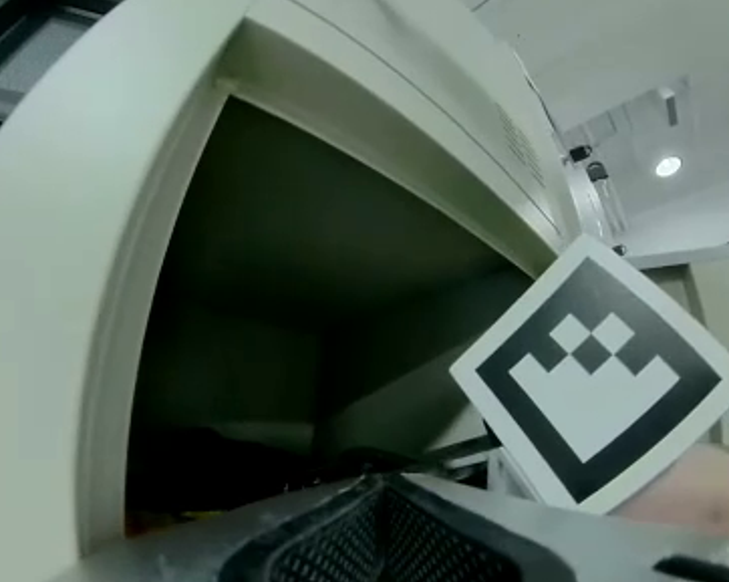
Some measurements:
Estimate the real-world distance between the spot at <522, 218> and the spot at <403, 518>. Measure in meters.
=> around 0.169m
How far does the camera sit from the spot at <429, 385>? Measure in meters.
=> around 0.308m
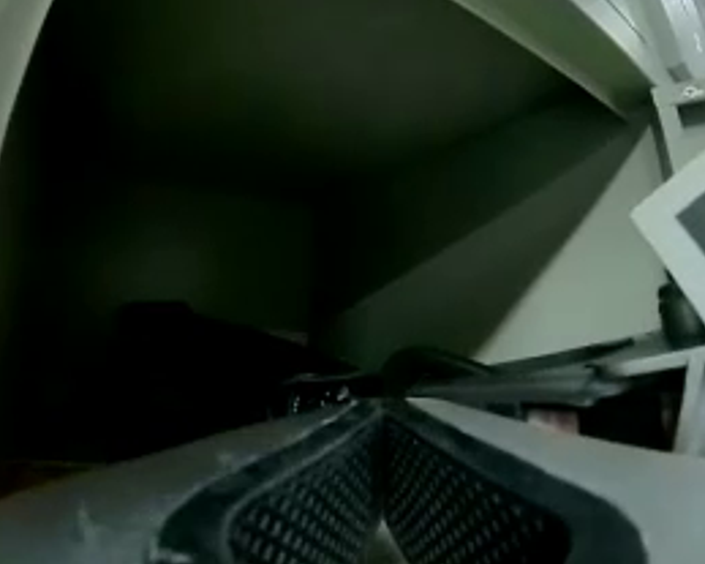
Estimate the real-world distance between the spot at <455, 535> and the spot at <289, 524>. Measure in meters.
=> around 0.035m
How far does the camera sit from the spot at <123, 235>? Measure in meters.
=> around 0.387m
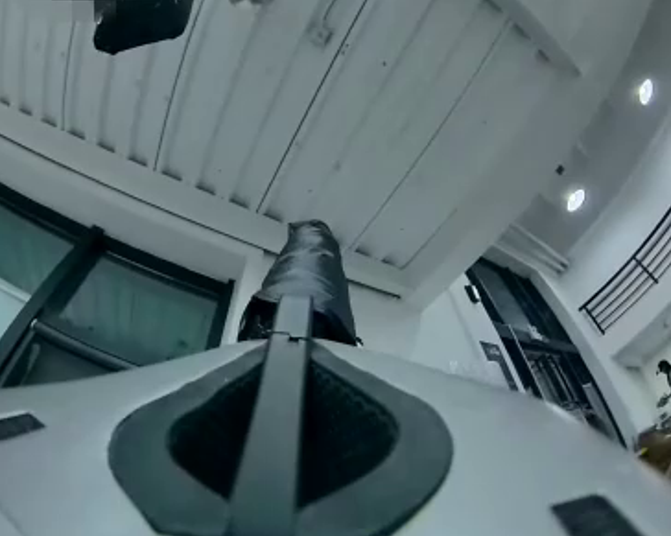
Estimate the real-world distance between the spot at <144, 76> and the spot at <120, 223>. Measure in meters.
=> around 0.893m
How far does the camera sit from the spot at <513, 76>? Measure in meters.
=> around 1.259m
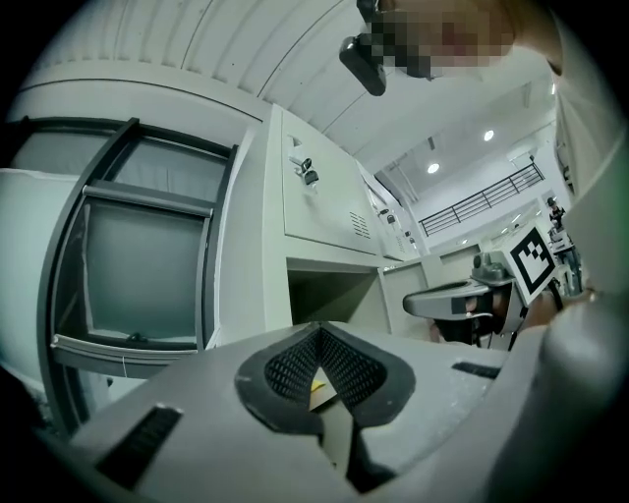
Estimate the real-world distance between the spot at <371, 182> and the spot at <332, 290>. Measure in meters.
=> around 0.442m
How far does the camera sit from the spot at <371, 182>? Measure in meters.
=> around 0.544m
